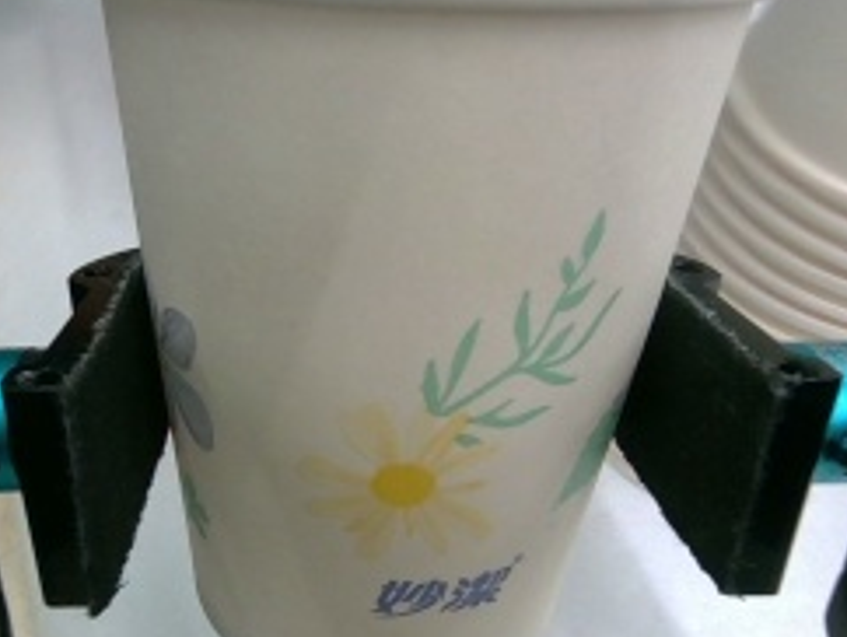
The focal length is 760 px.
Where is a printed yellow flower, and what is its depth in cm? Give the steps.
Location: (404, 491)
Edges: (316, 483), (484, 483)
Size in pixels = 484 − 316 = 168 px
True size ≈ 1.7 cm
Distance from the camera = focal length × true size ÷ size in pixels = 760 × 1.7 ÷ 168 = 7.7 cm
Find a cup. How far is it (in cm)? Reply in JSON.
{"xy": [421, 106], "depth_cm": 5.7}
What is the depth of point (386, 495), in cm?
7.6
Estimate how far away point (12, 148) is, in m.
0.271
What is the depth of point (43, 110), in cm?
28.7
